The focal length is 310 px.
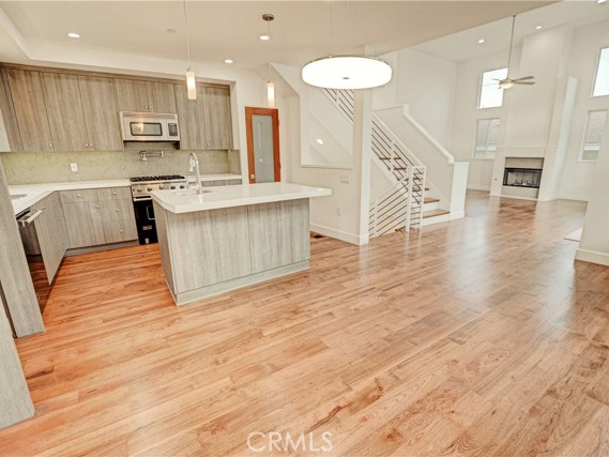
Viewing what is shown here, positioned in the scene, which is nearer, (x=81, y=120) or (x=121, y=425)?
(x=121, y=425)

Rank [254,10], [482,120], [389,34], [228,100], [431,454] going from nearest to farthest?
[431,454] → [254,10] → [389,34] → [228,100] → [482,120]

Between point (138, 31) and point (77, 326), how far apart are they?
3089 millimetres

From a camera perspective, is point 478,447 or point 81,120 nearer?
point 478,447

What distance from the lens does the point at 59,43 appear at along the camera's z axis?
3855 millimetres

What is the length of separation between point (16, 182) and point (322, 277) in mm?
4422

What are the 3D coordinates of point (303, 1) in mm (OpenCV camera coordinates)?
(-5, -2010, 2781)

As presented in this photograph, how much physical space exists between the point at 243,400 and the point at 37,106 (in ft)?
15.2

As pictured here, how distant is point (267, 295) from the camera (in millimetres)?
3035

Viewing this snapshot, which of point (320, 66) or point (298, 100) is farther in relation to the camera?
point (298, 100)

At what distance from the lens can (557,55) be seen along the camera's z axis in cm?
765

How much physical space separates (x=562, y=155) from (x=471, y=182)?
265 centimetres

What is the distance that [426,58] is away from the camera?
919 cm

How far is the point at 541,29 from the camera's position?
7646 millimetres

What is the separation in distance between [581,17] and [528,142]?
9.44 ft

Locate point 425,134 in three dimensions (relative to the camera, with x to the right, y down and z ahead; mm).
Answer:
(2609, -2025, 6661)

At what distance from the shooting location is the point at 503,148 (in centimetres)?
892

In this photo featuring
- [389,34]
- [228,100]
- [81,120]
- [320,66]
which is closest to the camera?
[320,66]

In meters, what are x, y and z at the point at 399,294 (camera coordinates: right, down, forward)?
(0.92, 0.64, 3.00)

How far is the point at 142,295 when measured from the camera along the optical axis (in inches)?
122

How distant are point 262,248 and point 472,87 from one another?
1000 centimetres

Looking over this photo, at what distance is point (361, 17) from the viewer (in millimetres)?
3123

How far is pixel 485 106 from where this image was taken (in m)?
9.73
